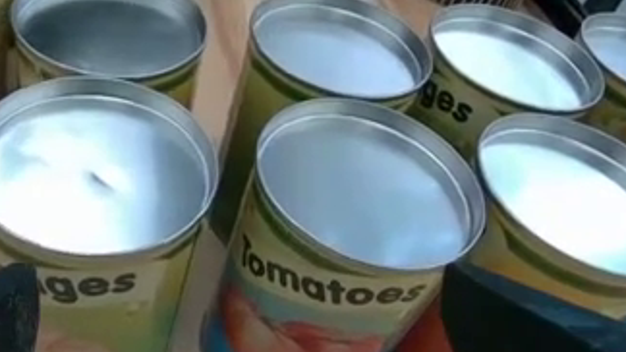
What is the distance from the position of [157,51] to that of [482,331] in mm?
154

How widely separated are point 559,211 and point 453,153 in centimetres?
3.6

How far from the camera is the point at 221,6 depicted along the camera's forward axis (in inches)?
19.70

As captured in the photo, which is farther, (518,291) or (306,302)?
(306,302)

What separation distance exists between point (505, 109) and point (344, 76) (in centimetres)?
5.9

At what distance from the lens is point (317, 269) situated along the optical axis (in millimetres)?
178

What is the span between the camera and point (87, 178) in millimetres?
165

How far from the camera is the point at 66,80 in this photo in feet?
0.596

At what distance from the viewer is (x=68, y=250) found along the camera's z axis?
147 millimetres

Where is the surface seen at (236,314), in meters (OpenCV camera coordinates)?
(-0.026, 0.047, 0.211)

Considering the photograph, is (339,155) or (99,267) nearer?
(99,267)

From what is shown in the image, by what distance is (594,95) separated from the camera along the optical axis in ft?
0.856

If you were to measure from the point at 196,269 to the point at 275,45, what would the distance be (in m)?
0.104

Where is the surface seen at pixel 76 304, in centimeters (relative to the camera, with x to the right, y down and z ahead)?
(-6.4, 3.5, 16.0)

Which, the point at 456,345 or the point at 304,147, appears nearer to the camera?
the point at 456,345

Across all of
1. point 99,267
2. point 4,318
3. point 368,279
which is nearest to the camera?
point 4,318

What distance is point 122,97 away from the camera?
190 mm

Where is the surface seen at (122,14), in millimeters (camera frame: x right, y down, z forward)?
(-69, -59, 221)

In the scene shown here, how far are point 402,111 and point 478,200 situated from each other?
4.9 cm

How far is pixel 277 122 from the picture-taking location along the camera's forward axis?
19.8cm

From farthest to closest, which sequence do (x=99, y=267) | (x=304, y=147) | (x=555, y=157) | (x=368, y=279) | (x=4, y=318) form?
(x=555, y=157) > (x=304, y=147) > (x=368, y=279) > (x=99, y=267) > (x=4, y=318)

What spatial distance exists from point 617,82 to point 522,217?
10.1cm

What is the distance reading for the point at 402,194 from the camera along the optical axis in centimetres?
19.6
